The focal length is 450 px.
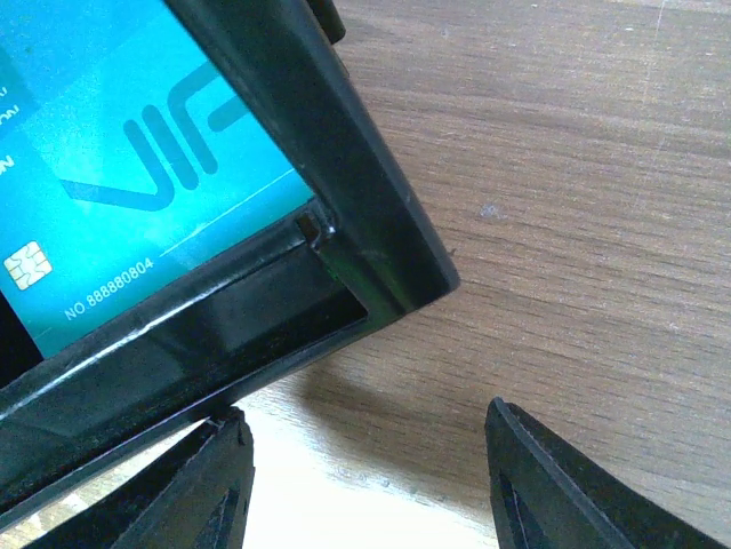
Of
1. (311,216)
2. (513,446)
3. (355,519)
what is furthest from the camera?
(355,519)

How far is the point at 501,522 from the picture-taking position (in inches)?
3.48

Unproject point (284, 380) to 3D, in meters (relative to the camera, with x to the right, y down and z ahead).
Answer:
(-0.020, 0.026, 0.110)

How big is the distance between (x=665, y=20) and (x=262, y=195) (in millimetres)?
90

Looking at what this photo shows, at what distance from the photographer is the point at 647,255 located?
91 mm

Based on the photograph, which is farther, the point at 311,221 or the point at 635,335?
the point at 635,335

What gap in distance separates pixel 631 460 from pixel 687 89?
3.03 inches

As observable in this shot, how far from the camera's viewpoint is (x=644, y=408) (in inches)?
3.63

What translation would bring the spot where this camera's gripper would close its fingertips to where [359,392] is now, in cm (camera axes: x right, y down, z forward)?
(-0.2, -0.5, 1.0)

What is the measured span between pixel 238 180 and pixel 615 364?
89 millimetres

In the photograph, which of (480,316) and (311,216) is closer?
(311,216)

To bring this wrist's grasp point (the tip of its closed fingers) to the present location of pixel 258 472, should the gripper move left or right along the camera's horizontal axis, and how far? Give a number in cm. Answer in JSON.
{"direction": "left", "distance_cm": 2.8}

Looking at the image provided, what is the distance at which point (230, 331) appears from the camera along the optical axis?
7.0 cm

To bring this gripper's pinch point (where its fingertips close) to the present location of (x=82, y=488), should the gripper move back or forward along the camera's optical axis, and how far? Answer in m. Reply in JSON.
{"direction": "forward", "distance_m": 0.028}

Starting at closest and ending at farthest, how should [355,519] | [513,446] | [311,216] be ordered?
[311,216], [513,446], [355,519]

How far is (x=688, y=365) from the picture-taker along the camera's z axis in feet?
0.296

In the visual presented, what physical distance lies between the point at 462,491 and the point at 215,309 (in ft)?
0.232

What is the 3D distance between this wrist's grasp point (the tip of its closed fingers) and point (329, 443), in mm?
17

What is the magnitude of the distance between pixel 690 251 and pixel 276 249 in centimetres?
8.3

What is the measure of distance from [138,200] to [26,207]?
0.092ft

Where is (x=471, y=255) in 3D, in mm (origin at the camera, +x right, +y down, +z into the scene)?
(23, -5, 99)

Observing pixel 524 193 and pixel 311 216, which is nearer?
pixel 311 216

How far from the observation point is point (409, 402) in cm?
10.3

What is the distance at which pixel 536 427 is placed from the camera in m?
0.079

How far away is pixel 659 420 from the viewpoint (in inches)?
3.60

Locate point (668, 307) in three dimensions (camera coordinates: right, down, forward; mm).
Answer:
(62, 6, 91)

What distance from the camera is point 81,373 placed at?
0.238 feet
